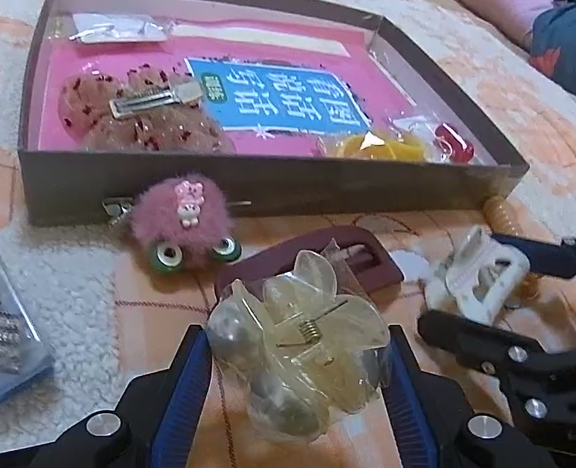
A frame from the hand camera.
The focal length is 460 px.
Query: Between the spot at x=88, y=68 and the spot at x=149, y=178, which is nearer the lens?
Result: spot at x=149, y=178
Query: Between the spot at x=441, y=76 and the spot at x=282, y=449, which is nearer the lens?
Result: spot at x=282, y=449
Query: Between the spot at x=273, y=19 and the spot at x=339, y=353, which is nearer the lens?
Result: spot at x=339, y=353
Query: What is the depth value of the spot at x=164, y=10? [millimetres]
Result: 328
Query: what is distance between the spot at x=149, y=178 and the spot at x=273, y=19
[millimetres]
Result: 261
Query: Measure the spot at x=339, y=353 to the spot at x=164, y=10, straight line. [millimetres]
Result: 327
